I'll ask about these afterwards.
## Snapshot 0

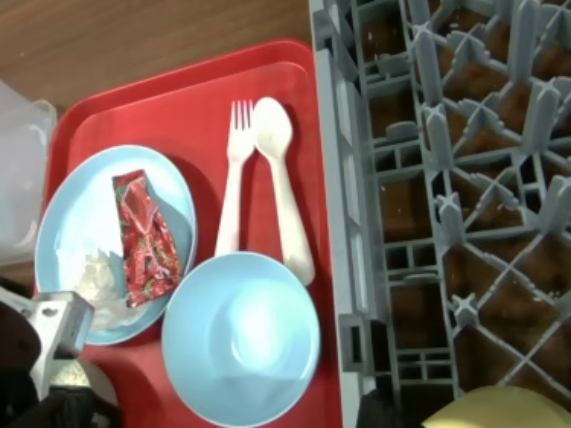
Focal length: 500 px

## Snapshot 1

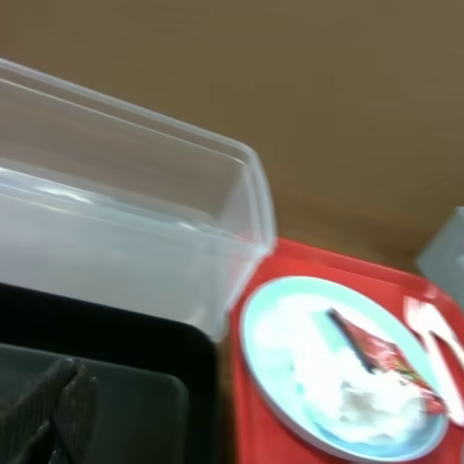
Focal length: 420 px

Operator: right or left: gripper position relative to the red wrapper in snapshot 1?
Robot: left
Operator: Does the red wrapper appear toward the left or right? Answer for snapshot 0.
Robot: left
